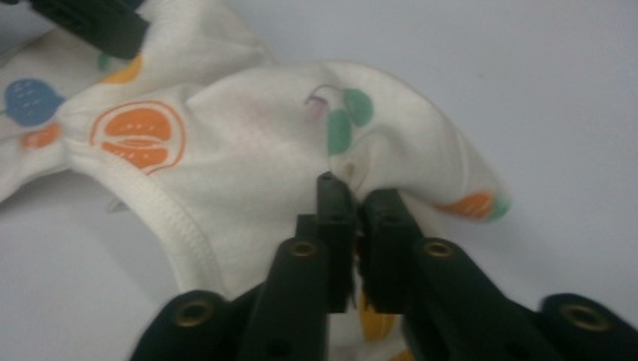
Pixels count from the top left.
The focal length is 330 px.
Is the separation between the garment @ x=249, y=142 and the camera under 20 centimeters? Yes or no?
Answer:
Yes
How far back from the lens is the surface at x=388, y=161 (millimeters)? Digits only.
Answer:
101
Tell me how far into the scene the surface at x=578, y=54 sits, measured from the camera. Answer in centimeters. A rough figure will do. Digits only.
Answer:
20
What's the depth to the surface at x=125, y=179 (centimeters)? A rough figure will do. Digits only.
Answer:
11
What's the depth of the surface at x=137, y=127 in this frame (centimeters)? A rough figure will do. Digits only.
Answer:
11
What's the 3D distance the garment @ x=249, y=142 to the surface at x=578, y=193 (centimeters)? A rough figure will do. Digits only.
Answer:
16
